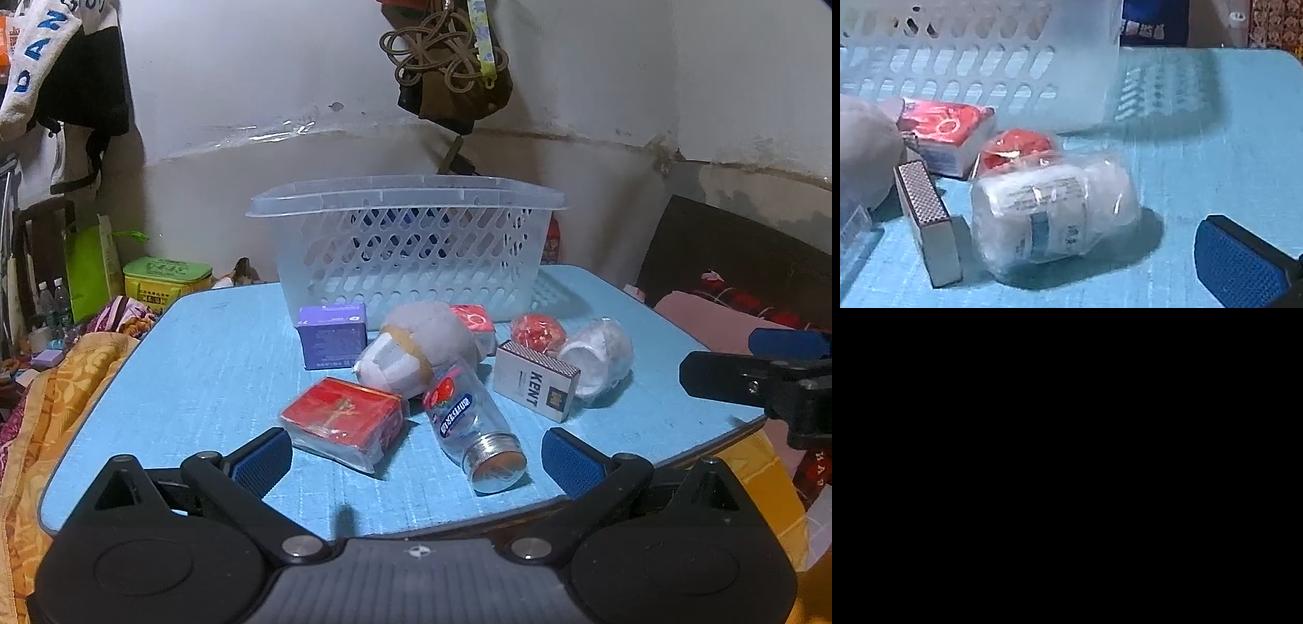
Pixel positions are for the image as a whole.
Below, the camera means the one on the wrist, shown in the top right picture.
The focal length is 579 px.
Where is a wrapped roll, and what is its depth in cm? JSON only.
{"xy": [1052, 208], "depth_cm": 24.1}
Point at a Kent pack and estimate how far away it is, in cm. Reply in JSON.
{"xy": [932, 224], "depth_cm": 23.7}
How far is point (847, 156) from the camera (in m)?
0.286
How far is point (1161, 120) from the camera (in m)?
0.387
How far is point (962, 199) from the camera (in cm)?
31.6
